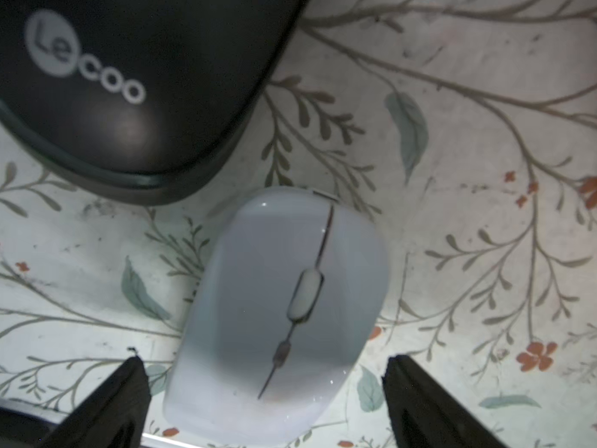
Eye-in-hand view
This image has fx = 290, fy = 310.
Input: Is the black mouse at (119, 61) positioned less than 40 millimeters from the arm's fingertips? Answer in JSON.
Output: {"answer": false}
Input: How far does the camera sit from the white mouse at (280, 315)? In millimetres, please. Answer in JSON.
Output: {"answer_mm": 79}
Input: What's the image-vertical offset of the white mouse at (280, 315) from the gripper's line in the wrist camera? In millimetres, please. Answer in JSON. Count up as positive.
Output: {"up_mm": 28}
